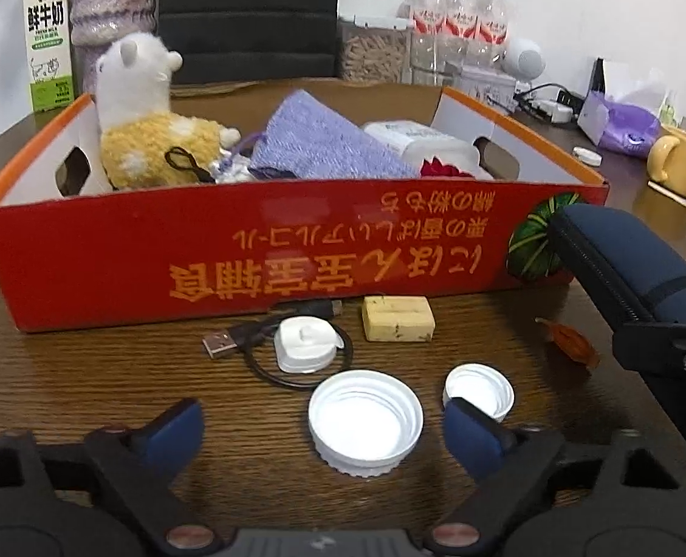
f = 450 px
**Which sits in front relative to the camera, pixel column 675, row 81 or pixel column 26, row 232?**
Pixel column 26, row 232 sits closer.

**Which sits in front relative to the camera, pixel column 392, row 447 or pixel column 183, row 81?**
Pixel column 392, row 447 sits closer.

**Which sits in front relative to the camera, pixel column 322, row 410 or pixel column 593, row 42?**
Pixel column 322, row 410 sits closer.

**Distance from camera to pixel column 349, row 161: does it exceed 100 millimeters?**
yes

